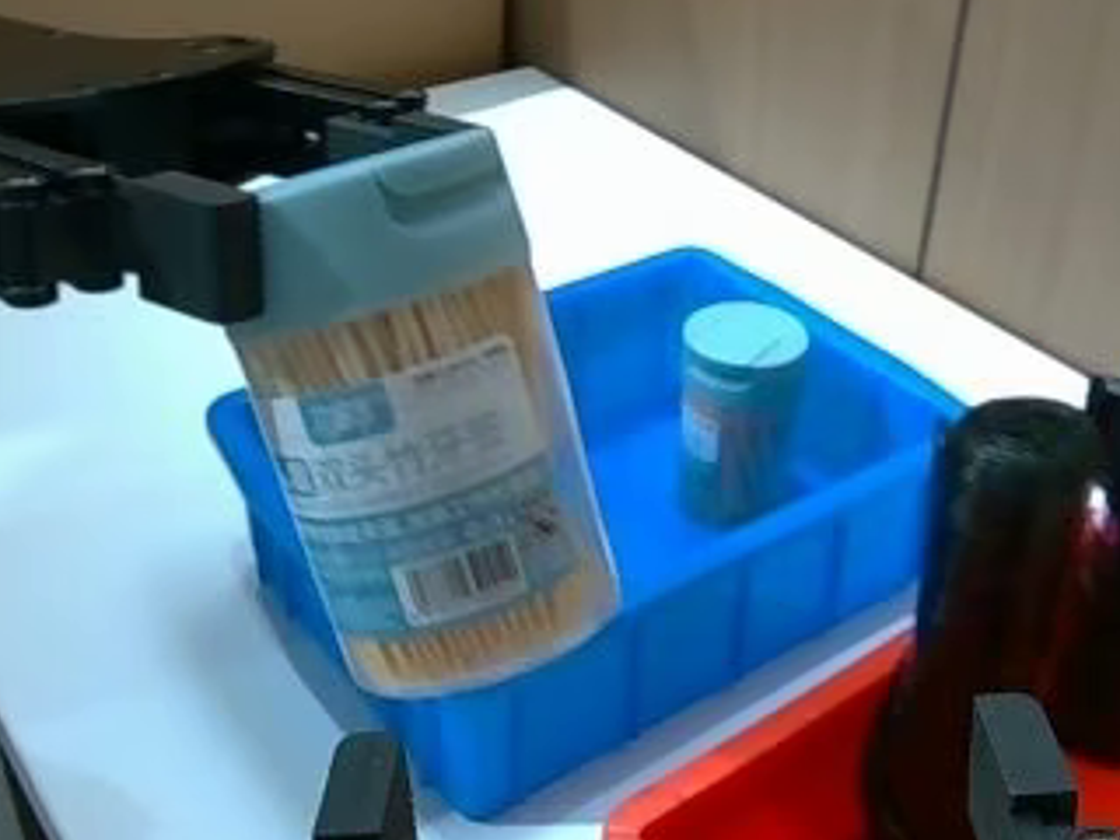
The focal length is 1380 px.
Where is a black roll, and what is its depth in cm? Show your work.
Position in the image: (1009, 477)
Opposite edges: (914, 638), (1036, 667)
Span in the image = √((1036 − 914)² + (667 − 638)²) = 125 px
Physical span ≈ 3.2 cm
Depth = focal length × physical span / span in the image = 1380 × 3.2 / 125 = 35.3 cm
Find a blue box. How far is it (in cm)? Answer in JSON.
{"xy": [715, 600], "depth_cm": 45.6}
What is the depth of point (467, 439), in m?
0.20
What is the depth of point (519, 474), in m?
0.21
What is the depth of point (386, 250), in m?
0.20
